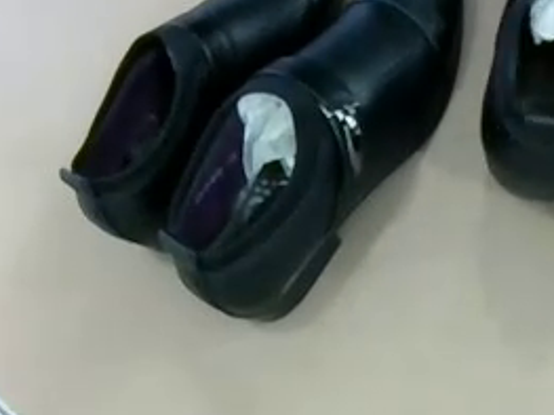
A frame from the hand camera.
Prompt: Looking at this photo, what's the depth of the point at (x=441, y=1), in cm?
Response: 46.3 cm.

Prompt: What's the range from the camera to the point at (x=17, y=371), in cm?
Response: 55.0 cm.

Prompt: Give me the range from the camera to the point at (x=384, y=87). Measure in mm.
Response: 434 mm.

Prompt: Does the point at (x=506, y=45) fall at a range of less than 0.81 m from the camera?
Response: Yes.

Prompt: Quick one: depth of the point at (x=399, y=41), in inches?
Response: 17.6 in.

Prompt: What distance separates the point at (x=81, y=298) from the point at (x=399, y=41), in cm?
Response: 28.9 cm.

